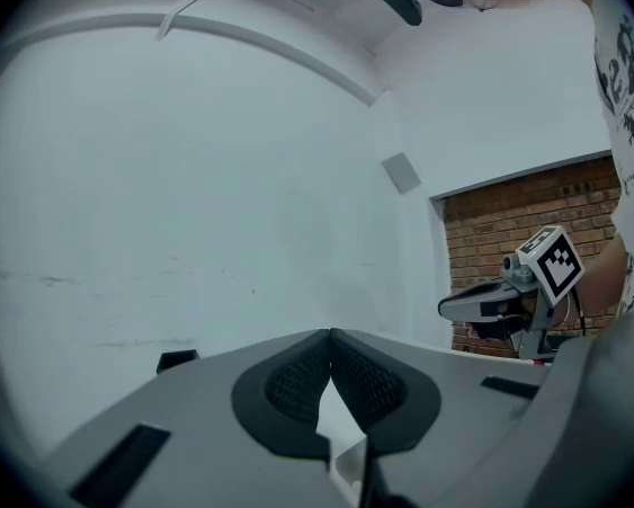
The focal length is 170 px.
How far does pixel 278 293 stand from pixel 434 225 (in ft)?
3.013

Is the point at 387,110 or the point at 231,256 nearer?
the point at 231,256

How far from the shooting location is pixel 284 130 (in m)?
0.557

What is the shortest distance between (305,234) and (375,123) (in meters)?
1.030

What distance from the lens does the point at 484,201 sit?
2.306ft

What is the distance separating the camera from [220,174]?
0.436m

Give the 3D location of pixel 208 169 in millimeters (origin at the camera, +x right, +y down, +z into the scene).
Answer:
(-314, -239, 418)

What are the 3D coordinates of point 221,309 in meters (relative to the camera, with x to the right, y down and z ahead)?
(-0.257, 0.148, 0.418)

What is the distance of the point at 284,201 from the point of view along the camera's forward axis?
1.780ft

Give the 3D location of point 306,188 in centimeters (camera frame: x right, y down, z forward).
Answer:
(-3.9, -23.7, 59.2)

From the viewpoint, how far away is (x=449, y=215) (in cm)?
88.4

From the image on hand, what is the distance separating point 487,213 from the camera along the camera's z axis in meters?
0.702

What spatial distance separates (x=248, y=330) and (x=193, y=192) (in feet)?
1.349

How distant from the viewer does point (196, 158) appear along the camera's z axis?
398 millimetres

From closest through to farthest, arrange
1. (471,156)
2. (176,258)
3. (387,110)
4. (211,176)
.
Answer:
1. (176,258)
2. (211,176)
3. (471,156)
4. (387,110)

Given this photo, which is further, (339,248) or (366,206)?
(366,206)

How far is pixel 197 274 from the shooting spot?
395mm

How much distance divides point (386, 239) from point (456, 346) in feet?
2.977

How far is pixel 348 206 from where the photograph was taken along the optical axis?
69.6 cm

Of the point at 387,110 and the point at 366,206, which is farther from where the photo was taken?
the point at 387,110

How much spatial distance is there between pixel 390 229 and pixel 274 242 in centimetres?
62.6

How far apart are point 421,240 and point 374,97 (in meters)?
1.070

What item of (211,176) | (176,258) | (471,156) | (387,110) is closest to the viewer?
(176,258)
